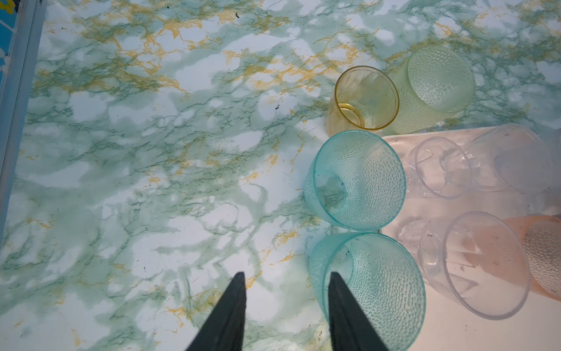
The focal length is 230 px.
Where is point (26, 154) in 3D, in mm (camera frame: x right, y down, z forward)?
(-307, -25, 280)

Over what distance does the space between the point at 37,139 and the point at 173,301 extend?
251 millimetres

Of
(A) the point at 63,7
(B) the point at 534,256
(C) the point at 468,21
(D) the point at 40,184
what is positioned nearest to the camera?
(B) the point at 534,256

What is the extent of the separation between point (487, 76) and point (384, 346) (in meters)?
0.464

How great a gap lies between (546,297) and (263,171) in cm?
38.9

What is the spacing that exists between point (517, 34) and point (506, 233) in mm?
382

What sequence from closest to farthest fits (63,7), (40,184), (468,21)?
(40,184)
(63,7)
(468,21)

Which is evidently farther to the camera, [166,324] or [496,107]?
[496,107]

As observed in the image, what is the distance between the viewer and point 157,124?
29.7cm

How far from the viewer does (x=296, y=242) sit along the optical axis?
286mm

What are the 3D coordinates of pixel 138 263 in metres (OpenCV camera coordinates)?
(-0.161, 0.092, 0.270)

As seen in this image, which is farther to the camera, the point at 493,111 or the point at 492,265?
the point at 493,111

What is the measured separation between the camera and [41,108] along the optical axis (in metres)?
0.290

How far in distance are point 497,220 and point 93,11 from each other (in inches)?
21.96

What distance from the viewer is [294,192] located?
29.6 centimetres

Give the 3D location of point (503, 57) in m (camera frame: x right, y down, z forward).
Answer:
(0.379, -0.187, 0.357)

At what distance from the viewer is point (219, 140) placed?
0.300 metres

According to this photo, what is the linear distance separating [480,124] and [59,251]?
577 millimetres

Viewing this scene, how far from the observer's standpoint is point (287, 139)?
0.307m

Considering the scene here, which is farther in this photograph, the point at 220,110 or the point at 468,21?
the point at 468,21

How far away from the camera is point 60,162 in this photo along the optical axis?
0.281 meters

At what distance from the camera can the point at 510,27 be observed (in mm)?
370

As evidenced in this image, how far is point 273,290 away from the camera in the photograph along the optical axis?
275 millimetres
